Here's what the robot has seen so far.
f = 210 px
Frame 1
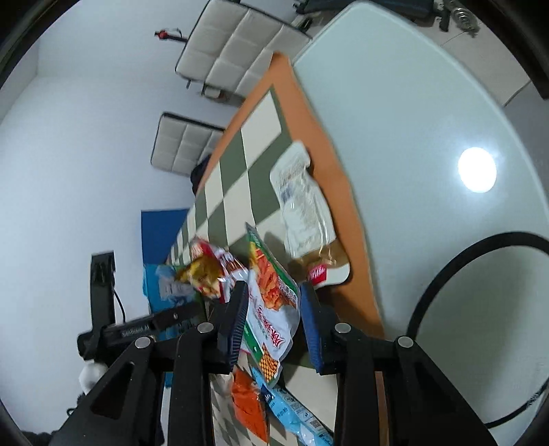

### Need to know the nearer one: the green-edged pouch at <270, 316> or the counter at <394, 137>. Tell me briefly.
the counter

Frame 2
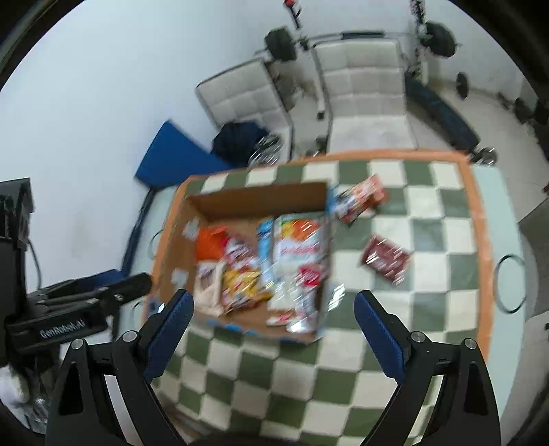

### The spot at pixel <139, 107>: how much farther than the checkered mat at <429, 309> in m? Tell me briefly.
Depth difference is 0.326 metres.

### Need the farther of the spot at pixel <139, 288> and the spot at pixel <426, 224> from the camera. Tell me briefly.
The spot at pixel <426, 224> is the more distant one.

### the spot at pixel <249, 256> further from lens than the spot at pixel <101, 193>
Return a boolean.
false

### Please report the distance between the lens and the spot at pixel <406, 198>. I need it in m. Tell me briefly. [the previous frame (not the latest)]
It's about 0.089 metres away.

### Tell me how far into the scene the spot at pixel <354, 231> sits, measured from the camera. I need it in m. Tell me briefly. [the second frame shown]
Somewhere near 0.391 metres.

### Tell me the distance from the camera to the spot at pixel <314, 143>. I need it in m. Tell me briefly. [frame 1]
That's 0.142 metres.

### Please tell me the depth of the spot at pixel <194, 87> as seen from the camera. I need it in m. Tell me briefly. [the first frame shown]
The spot at pixel <194, 87> sits about 1.457 metres away.

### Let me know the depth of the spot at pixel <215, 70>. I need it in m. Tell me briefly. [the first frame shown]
The depth is 0.624 metres.

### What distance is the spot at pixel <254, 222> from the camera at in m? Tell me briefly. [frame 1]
Looks like 0.211 metres.

